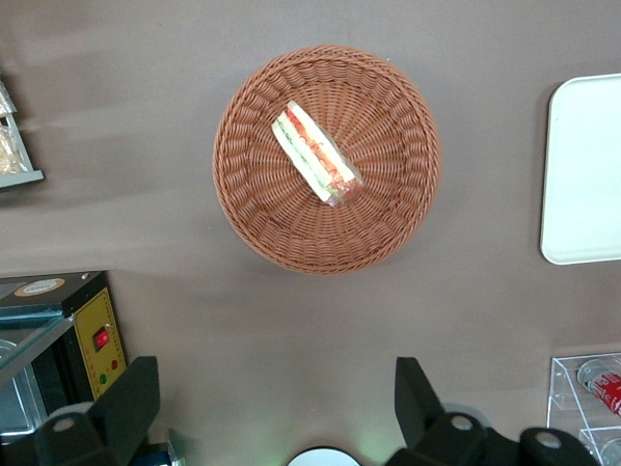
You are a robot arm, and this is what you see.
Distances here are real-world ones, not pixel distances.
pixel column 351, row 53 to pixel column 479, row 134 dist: 219 millimetres
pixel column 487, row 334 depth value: 649 millimetres
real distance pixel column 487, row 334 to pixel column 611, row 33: 457 millimetres
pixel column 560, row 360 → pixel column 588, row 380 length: 46 millimetres
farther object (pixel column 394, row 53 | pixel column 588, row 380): Pixel column 588, row 380
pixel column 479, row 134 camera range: 565 millimetres
